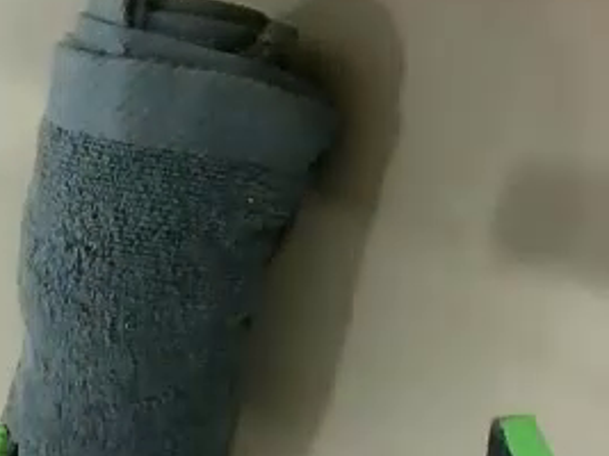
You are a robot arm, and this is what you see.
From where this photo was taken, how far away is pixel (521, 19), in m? 0.214 metres.
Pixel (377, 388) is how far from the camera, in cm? 24.3 centimetres.
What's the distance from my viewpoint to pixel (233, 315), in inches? 8.7 inches.
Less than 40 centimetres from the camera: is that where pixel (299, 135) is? Yes.
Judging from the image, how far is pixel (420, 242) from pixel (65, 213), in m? 0.099 metres.
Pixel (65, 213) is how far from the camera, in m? 0.208 metres.
